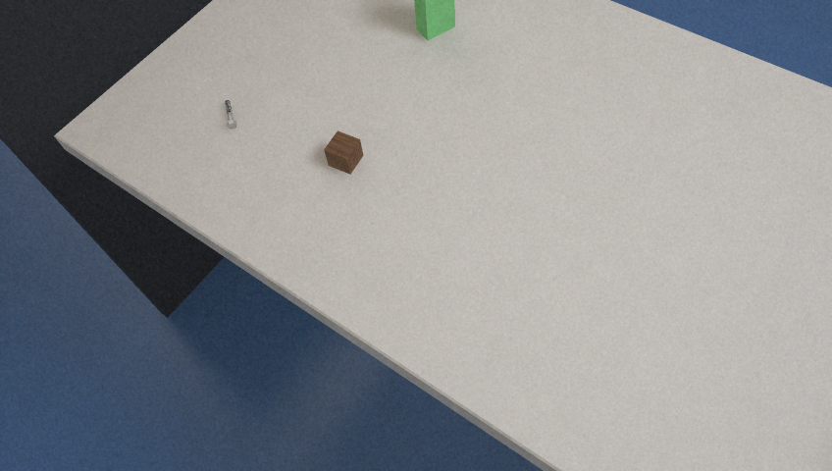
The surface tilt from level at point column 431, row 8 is 90°.
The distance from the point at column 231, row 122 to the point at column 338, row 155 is 14.4 cm.
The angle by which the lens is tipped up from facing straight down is 31°.
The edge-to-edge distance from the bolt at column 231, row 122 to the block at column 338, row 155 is 12.0 cm.
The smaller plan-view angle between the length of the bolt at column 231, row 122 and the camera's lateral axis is 74°.
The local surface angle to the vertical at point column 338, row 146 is 90°.
